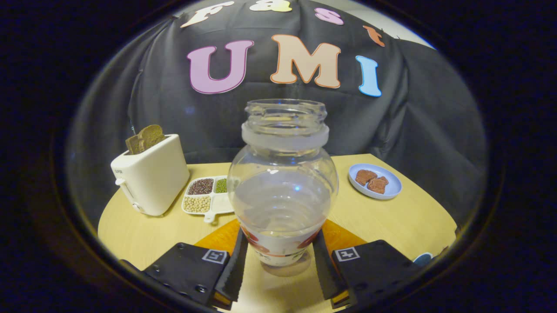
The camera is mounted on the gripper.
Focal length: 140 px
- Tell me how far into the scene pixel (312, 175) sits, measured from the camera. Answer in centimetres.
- Somewhere near 7.1 cm.
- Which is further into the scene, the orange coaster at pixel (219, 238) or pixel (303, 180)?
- The orange coaster at pixel (219, 238).
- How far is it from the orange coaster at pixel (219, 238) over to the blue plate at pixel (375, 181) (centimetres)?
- Roughly 45.2 cm.
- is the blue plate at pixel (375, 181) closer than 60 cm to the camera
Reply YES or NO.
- YES
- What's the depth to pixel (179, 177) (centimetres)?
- I'd estimate 30.8 cm.
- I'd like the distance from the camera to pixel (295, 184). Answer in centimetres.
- Depth: 6.8 cm.
